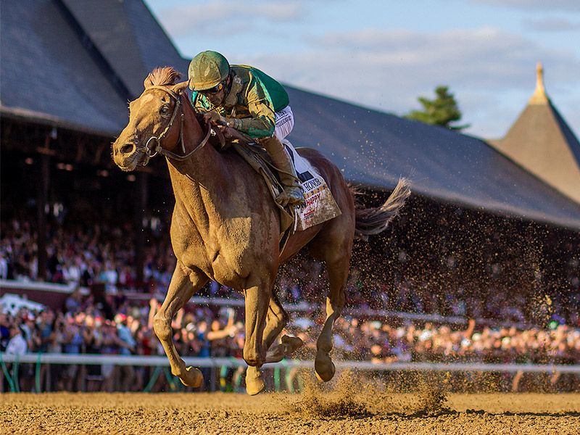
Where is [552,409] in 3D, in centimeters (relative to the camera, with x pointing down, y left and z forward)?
(214, -293, 903)

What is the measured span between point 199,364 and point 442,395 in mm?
4396

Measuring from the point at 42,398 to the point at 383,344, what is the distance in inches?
238

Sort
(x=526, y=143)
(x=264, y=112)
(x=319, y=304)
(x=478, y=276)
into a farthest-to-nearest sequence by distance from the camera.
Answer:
(x=526, y=143) > (x=478, y=276) > (x=319, y=304) > (x=264, y=112)

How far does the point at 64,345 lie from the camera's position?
1127 centimetres

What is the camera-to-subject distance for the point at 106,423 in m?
6.32

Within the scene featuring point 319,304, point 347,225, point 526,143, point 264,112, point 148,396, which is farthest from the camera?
point 526,143

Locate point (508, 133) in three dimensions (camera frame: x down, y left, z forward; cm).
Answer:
(-314, -819, 3034)

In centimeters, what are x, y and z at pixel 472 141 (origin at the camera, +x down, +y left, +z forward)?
(-257, -618, 2744)

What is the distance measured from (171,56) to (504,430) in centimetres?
1462

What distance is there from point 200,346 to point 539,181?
60.7 feet

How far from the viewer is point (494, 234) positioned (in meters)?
21.0

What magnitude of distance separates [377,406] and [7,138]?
8900mm

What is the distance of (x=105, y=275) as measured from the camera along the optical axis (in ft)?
47.8

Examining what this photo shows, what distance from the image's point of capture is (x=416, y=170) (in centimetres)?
2048

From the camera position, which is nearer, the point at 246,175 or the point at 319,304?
the point at 246,175

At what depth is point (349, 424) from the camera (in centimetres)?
607

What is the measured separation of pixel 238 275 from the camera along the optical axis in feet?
18.7

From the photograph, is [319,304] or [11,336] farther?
[319,304]

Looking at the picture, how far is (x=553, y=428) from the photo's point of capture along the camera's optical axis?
19.2 feet

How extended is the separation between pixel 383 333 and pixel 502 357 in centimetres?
259

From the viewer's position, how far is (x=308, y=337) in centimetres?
1170

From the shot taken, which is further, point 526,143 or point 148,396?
point 526,143
